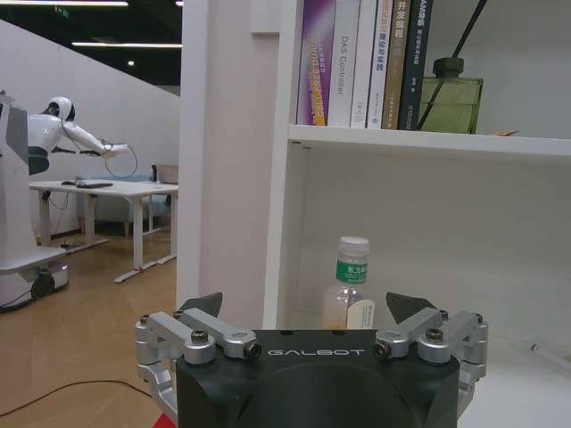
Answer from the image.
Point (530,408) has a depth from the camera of 0.46 m.
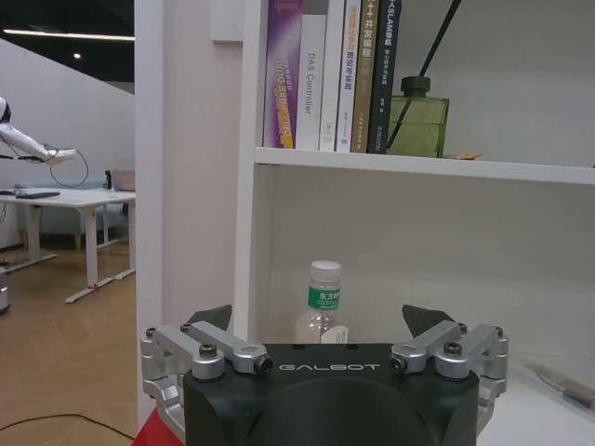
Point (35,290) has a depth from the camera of 2.80 m.
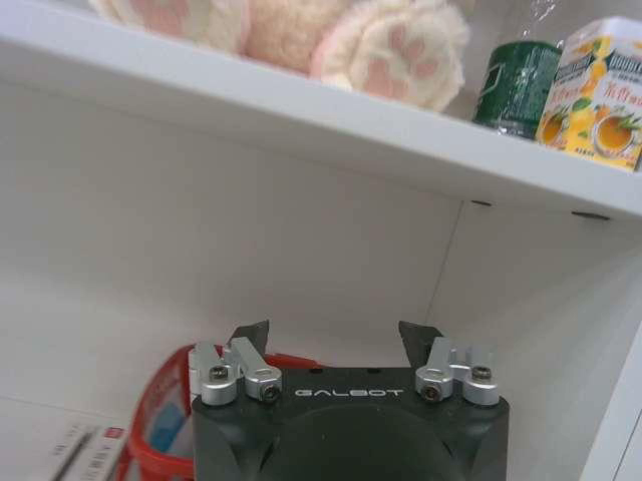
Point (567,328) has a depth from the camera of 0.24 m.
